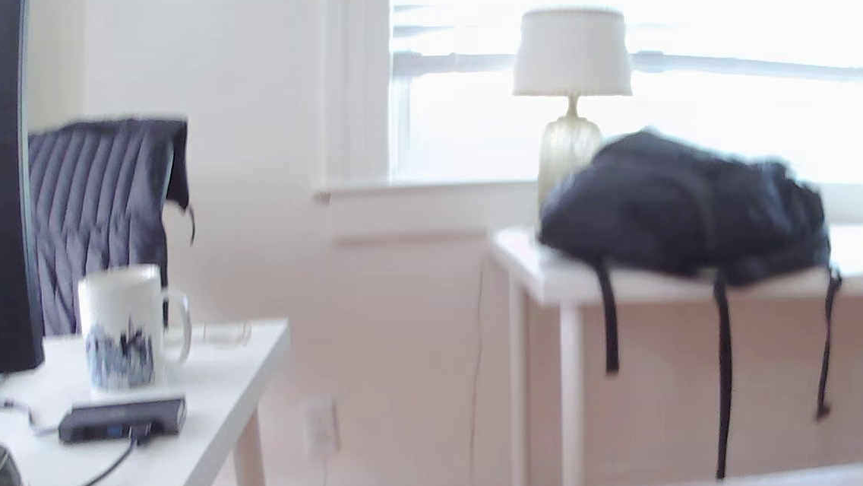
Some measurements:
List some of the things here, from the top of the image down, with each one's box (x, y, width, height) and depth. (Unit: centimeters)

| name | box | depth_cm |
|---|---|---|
| table lamp | [514, 8, 117, 197] | 134.1 |
| black puffer jacket | [29, 119, 161, 216] | 109.5 |
| black backpack | [540, 131, 301, 349] | 127.1 |
| white mug | [77, 265, 115, 126] | 86.7 |

